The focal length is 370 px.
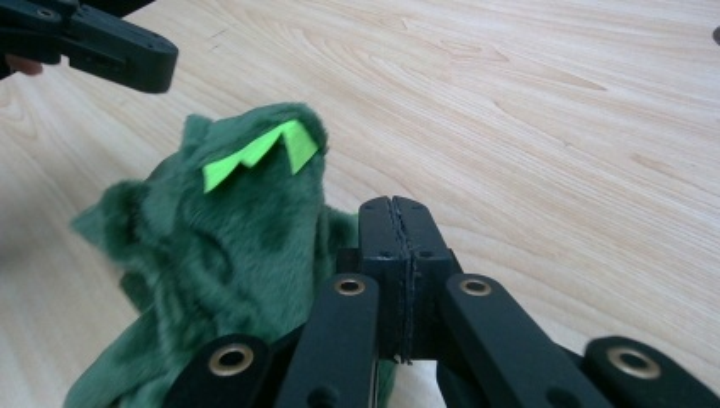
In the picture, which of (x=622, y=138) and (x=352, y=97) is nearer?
(x=622, y=138)

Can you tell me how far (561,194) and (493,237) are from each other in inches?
1.93

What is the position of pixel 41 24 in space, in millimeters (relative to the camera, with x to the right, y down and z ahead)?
(-124, -70, 144)

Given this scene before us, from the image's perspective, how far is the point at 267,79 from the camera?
12.45 inches

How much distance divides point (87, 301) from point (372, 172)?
18.2 centimetres

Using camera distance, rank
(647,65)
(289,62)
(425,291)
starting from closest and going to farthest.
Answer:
1. (425,291)
2. (647,65)
3. (289,62)

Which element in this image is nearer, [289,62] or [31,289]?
[31,289]

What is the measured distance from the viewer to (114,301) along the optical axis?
0.21 meters

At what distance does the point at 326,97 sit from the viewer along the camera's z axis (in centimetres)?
28.9

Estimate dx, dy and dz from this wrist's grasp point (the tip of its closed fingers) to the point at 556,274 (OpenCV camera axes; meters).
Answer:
(0.088, 0.028, 0.068)

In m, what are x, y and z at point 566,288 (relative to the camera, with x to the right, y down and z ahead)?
(0.099, 0.040, 0.176)

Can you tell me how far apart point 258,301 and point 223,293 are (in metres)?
0.01

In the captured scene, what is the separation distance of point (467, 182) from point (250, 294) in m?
0.16

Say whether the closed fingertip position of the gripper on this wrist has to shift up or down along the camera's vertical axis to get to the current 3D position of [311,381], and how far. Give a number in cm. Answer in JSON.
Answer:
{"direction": "down", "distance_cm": 1.7}

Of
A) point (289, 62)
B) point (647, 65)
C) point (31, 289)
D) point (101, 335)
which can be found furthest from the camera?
point (289, 62)

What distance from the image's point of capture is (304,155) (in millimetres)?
105

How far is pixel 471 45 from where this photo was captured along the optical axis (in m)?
0.31

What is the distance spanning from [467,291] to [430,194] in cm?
15.4

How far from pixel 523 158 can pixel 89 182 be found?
0.992 ft

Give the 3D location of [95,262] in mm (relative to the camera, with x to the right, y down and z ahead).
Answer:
(-161, 36, 223)

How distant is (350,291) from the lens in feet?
0.23

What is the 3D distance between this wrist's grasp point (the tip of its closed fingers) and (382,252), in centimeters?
3.4

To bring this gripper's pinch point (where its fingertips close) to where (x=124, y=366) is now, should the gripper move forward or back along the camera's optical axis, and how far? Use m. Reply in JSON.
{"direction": "forward", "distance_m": 0.024}

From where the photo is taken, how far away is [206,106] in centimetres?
30.4

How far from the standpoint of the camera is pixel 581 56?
0.909 feet

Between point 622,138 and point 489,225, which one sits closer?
point 489,225

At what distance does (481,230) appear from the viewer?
7.90 inches
